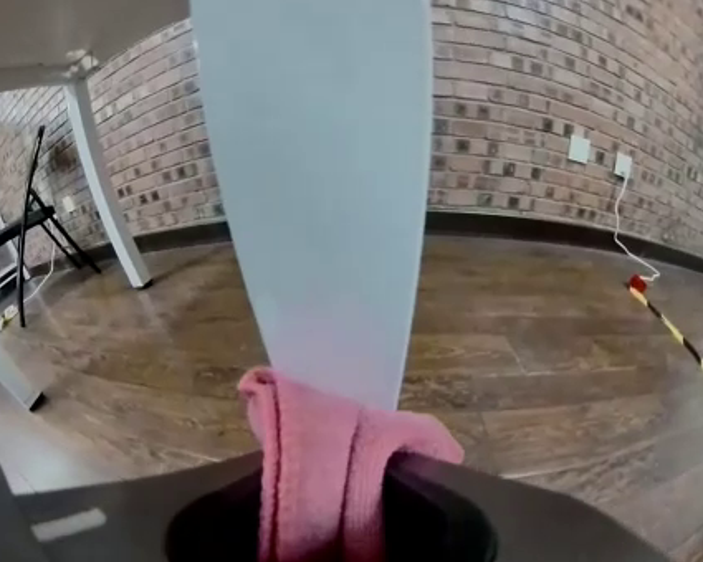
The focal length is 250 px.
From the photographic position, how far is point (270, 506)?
0.184ft

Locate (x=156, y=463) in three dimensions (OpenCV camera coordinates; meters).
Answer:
(-0.271, 0.242, 0.228)

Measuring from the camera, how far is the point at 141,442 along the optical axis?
0.25m

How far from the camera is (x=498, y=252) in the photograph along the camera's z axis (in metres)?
0.80

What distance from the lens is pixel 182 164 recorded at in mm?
852

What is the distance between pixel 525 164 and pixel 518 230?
25.1cm

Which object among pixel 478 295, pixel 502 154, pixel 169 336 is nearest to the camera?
pixel 169 336

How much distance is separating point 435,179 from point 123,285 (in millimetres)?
1212

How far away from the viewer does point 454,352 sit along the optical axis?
40.9cm

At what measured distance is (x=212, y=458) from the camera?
0.808 ft

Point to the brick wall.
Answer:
(579, 73)

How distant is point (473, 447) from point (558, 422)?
15.0 centimetres

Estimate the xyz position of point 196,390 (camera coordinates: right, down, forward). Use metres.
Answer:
(-0.261, 0.177, 0.345)

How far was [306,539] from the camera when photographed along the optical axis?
0.182 feet

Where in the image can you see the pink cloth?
[326,468]

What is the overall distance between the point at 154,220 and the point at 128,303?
532 millimetres

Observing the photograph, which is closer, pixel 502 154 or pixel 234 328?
pixel 234 328

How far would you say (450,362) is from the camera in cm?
38.9

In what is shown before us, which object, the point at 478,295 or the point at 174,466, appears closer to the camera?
the point at 174,466

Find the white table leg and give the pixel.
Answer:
[310, 139]
